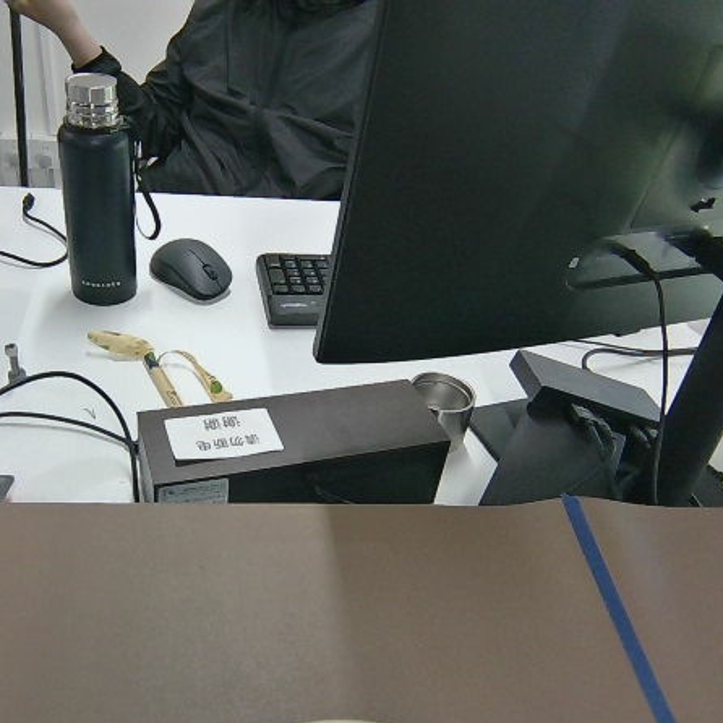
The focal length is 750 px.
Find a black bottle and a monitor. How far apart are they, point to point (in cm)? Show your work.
Black bottle: pixel (94, 138), depth ≈ 70.3 cm
Monitor: pixel (548, 141), depth ≈ 44.2 cm
Difference in the image plane ≈ 34.2 cm
Depth difference = 70.3 − 44.2 = 26.1 cm
Distance = √(difference in the image plane² + depth difference²) = √(34.2² + 26.1²) = 43.0 cm
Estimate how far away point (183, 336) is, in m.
0.769
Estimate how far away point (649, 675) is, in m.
0.376
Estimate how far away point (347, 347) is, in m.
0.512
